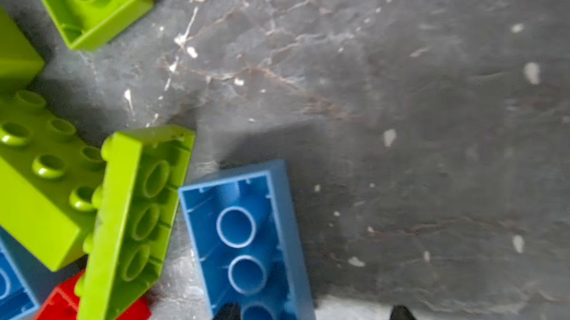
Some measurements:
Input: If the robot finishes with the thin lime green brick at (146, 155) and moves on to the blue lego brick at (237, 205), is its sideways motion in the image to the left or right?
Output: right
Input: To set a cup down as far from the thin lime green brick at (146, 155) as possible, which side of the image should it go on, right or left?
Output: right
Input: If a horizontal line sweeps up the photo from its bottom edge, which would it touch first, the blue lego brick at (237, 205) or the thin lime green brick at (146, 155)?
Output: the blue lego brick
